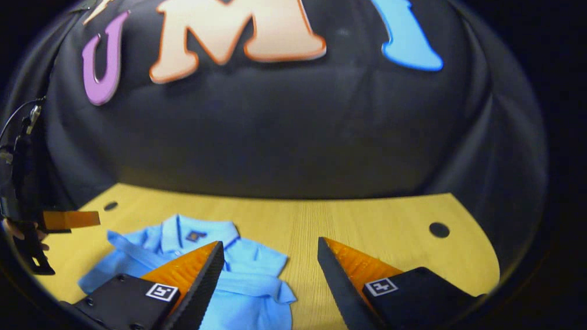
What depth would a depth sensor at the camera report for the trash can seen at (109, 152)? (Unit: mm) Not in frame.
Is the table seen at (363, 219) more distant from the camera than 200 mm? Yes.
